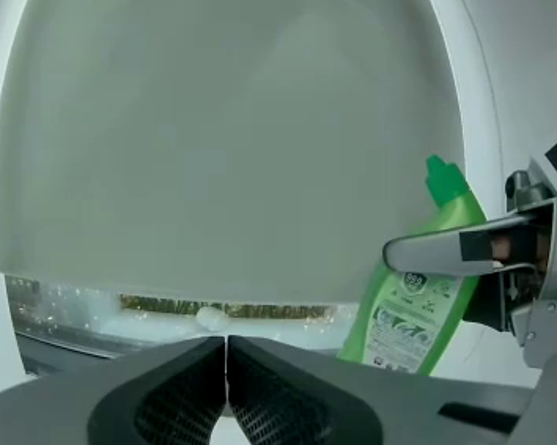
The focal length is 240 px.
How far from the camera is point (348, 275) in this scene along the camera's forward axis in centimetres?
33.5

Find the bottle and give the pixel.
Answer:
[413, 296]

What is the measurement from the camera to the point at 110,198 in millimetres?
283

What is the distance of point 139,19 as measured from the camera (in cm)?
27.6

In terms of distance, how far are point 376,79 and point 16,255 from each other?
65.8cm

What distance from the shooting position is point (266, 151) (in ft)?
1.012

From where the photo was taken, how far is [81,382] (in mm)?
48

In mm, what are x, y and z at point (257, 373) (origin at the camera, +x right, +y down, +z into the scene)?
(-6, 58, 82)

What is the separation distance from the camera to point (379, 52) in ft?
1.034

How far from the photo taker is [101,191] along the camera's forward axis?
280mm

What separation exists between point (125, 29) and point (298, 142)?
1.140 feet

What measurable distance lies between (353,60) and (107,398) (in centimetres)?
42.3

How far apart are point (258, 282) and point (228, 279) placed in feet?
0.134

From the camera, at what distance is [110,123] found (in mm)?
279

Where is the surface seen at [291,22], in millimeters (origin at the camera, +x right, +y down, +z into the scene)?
(33, -300, 301)
